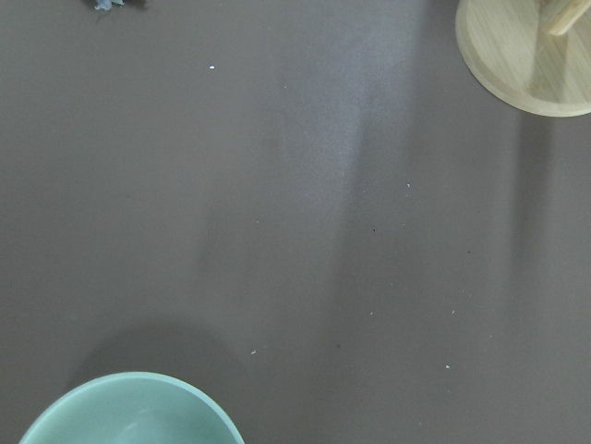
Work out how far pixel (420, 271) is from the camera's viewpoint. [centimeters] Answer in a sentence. The camera sees pixel (420, 271) at a depth of 30.6 centimeters.
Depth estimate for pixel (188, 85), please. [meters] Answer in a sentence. From the viewpoint of this photo, pixel (188, 85) is 0.340 meters away.
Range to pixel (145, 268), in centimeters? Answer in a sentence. Pixel (145, 268) sits 30.4 centimeters from the camera.
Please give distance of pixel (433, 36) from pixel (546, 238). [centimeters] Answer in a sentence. Pixel (546, 238) lies at a distance from pixel (433, 36) of about 18.4 centimeters.
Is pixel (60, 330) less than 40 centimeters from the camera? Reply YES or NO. YES
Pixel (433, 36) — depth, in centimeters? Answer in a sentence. The z-distance from the camera to pixel (433, 36) is 35.4 centimeters.
